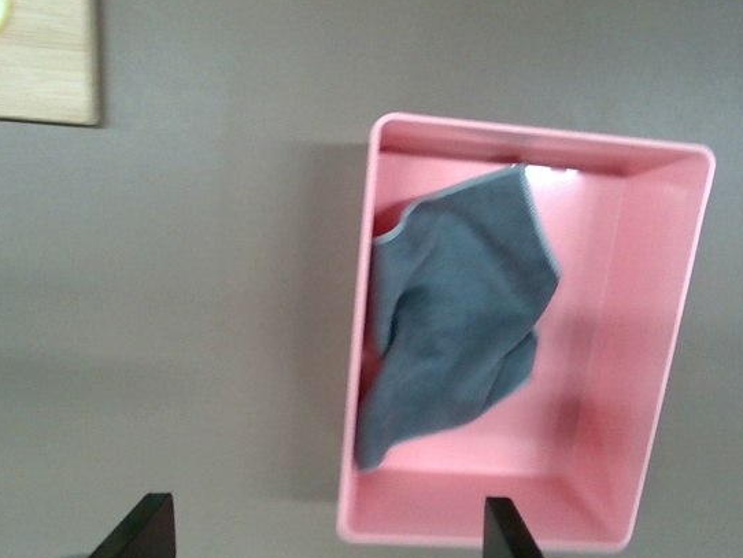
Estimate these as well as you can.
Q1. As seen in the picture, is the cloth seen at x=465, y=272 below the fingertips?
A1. No.

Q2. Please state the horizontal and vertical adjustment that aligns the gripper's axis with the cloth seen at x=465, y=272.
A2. Slide 9.7 cm to the right and 6.3 cm up.

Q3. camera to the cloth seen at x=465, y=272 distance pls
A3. It's about 46.2 cm away.

